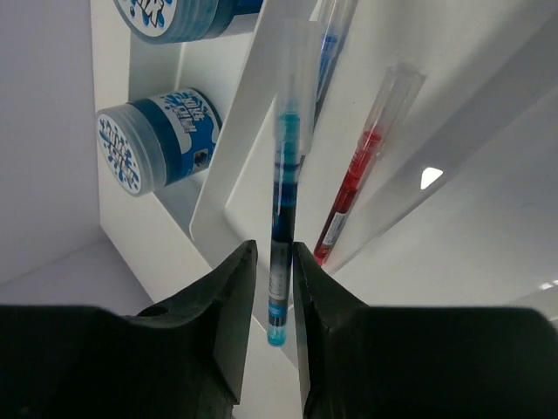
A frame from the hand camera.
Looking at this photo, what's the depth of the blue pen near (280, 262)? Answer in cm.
14.5
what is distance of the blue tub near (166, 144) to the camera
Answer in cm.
22.8
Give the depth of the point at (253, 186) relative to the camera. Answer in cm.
26.0
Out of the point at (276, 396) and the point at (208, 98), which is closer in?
point at (208, 98)
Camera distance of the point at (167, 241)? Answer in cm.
44.7
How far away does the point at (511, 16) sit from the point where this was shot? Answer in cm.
11.6
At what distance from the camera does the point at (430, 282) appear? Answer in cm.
18.5
